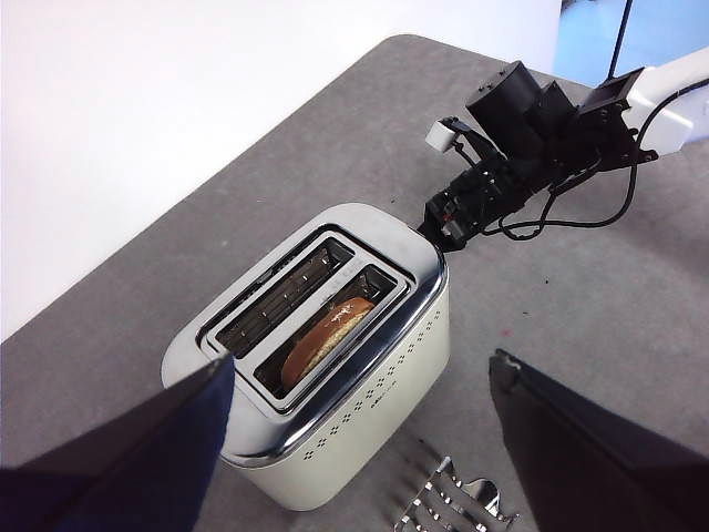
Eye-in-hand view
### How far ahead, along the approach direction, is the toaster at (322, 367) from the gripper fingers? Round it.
23 cm

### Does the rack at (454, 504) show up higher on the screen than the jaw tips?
No

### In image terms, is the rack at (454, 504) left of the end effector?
No

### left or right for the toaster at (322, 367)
Left

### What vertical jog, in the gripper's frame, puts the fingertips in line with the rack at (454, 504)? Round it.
31 cm down

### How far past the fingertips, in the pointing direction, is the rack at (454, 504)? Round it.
26 cm

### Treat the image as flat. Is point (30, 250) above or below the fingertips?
Above

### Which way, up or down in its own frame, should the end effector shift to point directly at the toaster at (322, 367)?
Down

